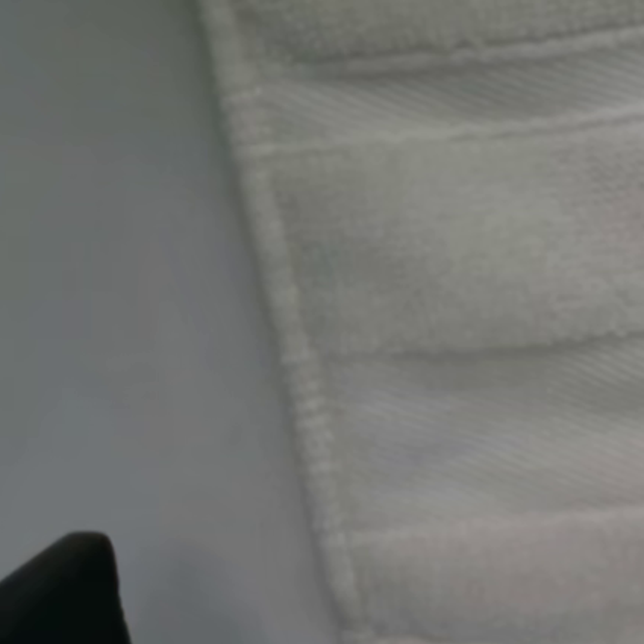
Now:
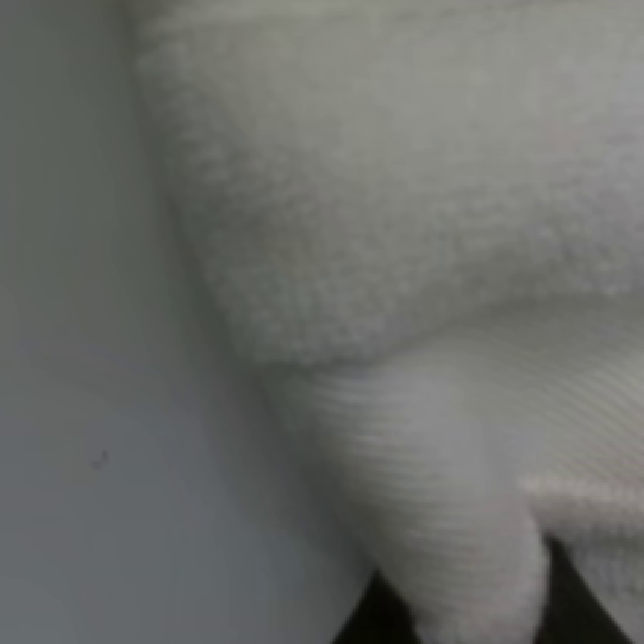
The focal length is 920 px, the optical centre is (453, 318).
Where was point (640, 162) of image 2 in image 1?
[552, 190]
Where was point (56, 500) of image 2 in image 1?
[152, 472]
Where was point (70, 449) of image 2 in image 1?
[159, 432]
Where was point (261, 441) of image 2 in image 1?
[298, 419]
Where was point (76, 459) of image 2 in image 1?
[164, 440]
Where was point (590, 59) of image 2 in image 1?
[509, 118]
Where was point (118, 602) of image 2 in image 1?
[203, 549]
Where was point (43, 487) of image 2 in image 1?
[142, 462]
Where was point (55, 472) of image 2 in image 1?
[150, 450]
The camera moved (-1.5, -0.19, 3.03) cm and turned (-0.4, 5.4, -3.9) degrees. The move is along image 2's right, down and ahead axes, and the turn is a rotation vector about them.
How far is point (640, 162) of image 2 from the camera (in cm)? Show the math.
Same point in image 1: (552, 190)
Lens distortion: small
With the camera's turn undone = (552, 190) rotated by (0.4, -5.4, 3.9) degrees = (474, 188)
Disparity in x = 474 - 640 = -166 px
Pixels from centre = 474 - 453 = 21 px
Depth = (focal length × move right - pixels from centre × move ahead) / disparity = (920 × (-1.5) - 21 × 3.03) / (-166) = (-1380 - 63.63) / (-166) = -1443.63 / (-166) = 8.7 cm
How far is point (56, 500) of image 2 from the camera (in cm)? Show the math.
Same point in image 1: (152, 472)
Lens distortion: small
With the camera's turn undone = (152, 472) rotated by (0.4, -5.4, 3.9) degrees = (43, 446)
Disparity in y = 446 - 500 = -54 px
Pixels from centre = 446 - 318 = 128 px
Depth = (focal length × move down - pixels from centre × move ahead) / disparity = (920 × (-0.19) - 128 × 3.03) / (-54) = (-174.8 - 387.84) / (-54) = -562.64 / (-54) = 10.4 cm
